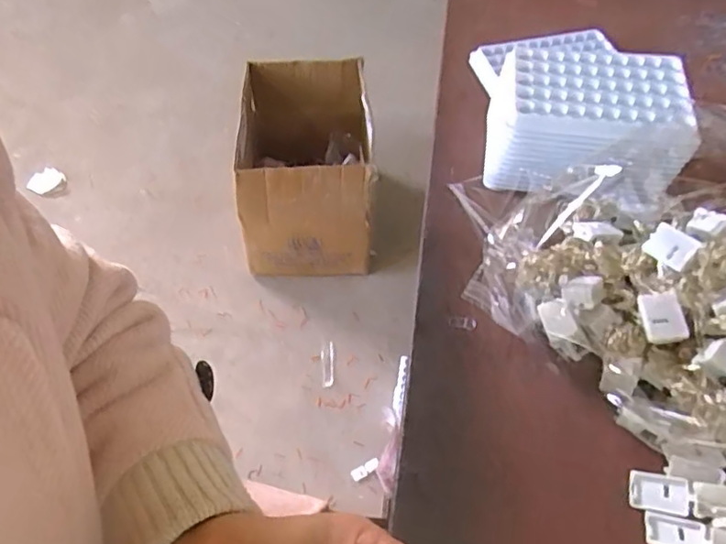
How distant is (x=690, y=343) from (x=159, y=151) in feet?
4.95

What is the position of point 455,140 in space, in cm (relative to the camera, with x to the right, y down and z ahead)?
(7.8, -11.4, 52.5)

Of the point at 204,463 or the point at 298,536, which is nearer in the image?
the point at 298,536

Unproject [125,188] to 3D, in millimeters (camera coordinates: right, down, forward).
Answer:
(-639, -226, 1498)

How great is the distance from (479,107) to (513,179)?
0.12 meters

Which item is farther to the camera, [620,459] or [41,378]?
[620,459]

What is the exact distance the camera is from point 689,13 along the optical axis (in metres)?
0.66

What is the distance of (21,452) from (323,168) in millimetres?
949

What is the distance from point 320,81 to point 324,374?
680 mm

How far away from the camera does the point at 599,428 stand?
37.2cm

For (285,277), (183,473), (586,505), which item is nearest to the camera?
(183,473)

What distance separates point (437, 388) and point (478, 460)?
0.165 ft

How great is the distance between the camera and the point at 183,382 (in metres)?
0.33

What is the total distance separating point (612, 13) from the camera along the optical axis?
69.0cm

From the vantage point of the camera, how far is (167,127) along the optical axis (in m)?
1.68

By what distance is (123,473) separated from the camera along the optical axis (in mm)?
266

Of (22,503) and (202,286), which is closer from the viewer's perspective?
(22,503)

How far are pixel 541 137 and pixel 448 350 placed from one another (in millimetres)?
173

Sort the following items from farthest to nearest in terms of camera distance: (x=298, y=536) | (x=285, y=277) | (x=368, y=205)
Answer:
(x=285, y=277), (x=368, y=205), (x=298, y=536)

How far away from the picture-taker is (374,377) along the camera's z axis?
1.18 meters

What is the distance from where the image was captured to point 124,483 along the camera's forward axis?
0.26 m

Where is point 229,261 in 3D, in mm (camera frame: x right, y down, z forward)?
(-320, -25, 1356)

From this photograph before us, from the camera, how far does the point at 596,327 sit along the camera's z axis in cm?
37.8
